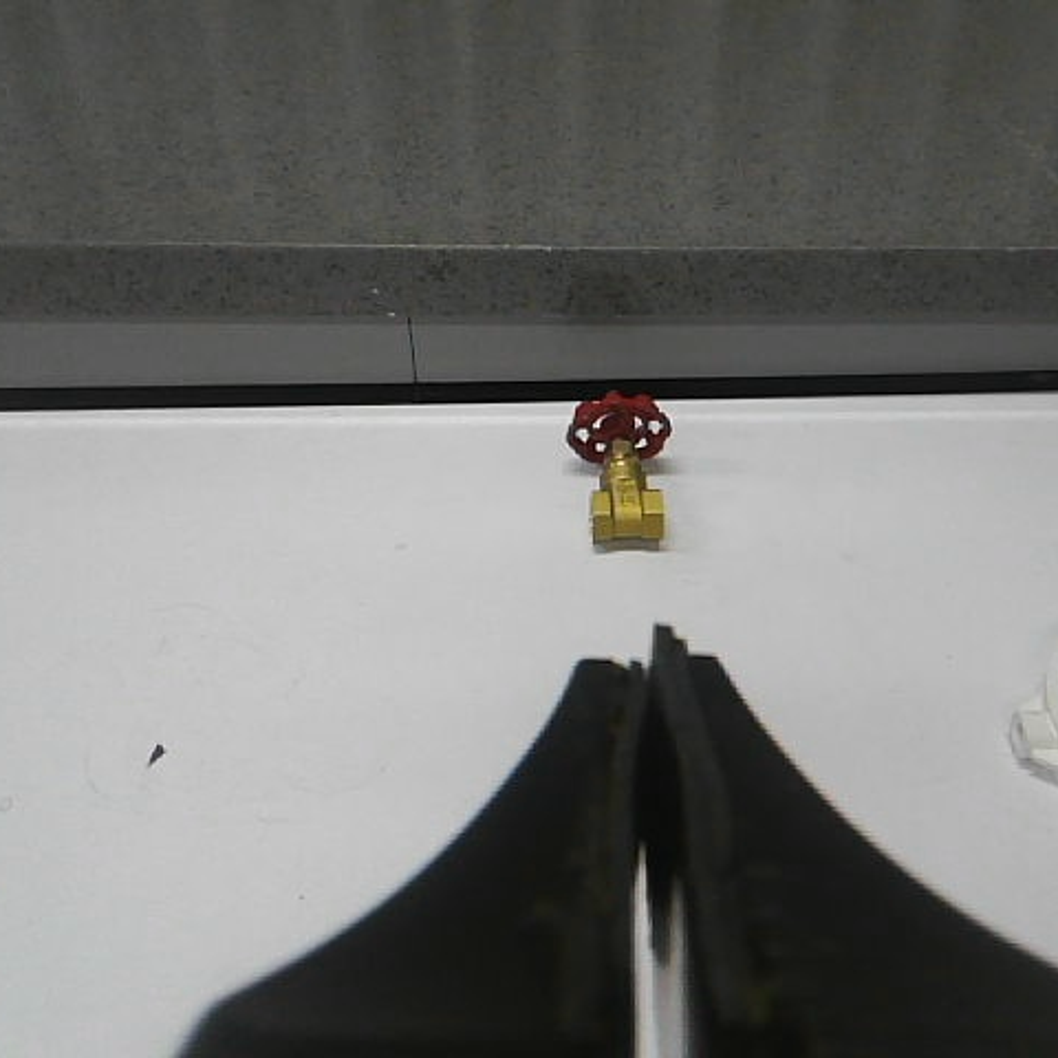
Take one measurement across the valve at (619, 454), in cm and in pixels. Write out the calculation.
Physical size ≈ 7.2 cm
Edge pixels: (619, 395), (619, 538)
Size in pixels = 538 − 395 = 143 px
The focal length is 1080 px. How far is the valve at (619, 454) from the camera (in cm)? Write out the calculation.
Distance from the camera = focal length × physical size / size in pixels = 1080 × 7.2 / 143 = 54.4 cm
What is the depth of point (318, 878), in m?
0.373
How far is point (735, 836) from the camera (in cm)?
8.2
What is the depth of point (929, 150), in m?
0.645
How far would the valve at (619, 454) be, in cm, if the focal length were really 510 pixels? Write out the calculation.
Distance from the camera = focal length × physical size / size in pixels = 510 × 7.2 / 143 = 25.7 cm
